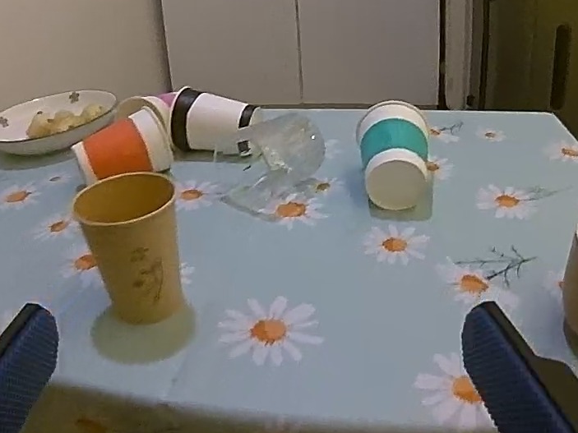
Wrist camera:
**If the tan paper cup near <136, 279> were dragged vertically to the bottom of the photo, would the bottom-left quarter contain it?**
yes

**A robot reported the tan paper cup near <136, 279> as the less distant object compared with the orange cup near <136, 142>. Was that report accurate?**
yes

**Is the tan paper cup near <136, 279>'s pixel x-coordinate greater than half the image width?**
no

